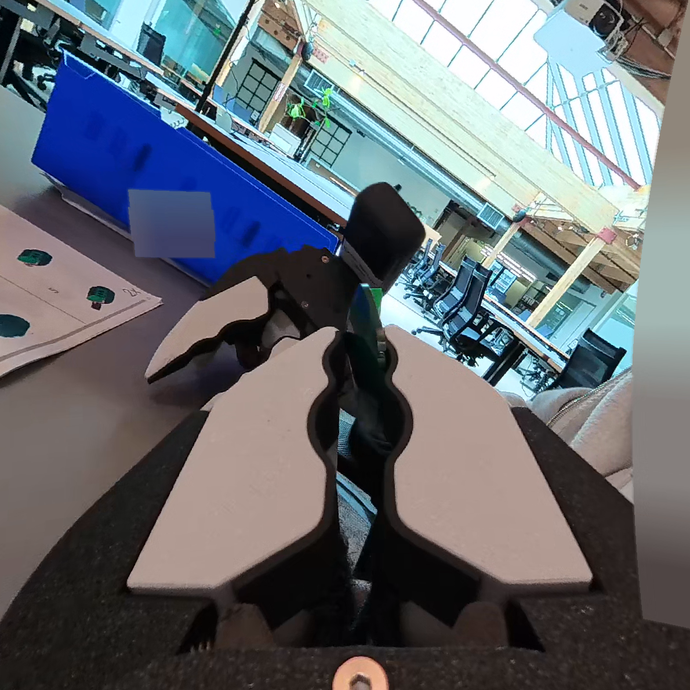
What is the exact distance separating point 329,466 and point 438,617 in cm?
3.0

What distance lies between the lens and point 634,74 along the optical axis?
3594mm

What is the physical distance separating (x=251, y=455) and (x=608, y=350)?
11.563 feet

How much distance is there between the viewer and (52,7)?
7.892 ft

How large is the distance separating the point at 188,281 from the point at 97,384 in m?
0.233

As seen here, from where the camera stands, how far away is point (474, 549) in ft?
0.216

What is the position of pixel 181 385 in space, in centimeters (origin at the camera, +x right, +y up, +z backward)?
(-10.5, -2.7, -30.4)

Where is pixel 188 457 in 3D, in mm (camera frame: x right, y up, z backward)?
(-28, -21, -84)

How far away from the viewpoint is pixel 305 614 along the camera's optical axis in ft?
0.643

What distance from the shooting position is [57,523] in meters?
0.173

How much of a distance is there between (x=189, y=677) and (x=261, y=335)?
29.2cm

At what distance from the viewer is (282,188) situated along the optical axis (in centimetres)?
187.6

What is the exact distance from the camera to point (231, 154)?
1.895m

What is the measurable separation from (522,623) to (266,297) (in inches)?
10.47

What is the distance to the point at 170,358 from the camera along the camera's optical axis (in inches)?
10.41

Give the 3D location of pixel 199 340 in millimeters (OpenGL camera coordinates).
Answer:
(-84, 2, -274)

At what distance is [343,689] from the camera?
1.94 inches
